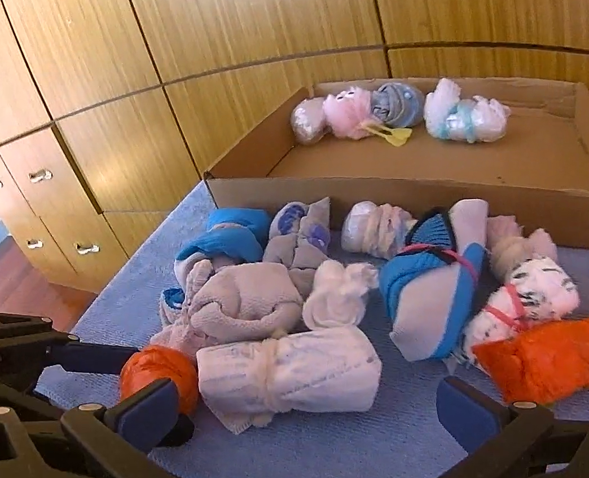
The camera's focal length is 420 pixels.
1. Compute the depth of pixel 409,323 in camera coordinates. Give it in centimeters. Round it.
16cm
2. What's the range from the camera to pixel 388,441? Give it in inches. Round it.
6in
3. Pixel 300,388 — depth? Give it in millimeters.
153mm
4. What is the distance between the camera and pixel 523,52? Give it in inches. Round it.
12in
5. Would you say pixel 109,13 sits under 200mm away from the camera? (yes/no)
No
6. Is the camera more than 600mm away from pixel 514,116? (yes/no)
No
